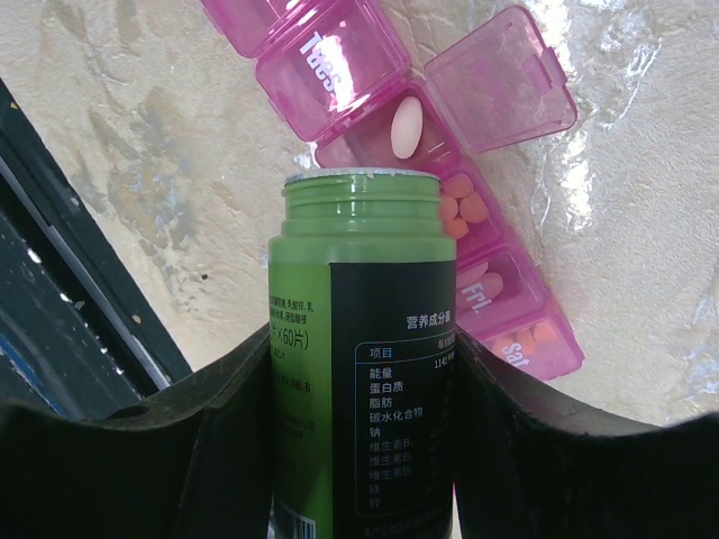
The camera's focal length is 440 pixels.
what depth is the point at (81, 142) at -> 17.5cm.
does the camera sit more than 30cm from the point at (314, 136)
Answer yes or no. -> No.
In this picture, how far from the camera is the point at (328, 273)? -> 9.4cm.
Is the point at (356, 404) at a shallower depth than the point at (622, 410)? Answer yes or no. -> Yes.
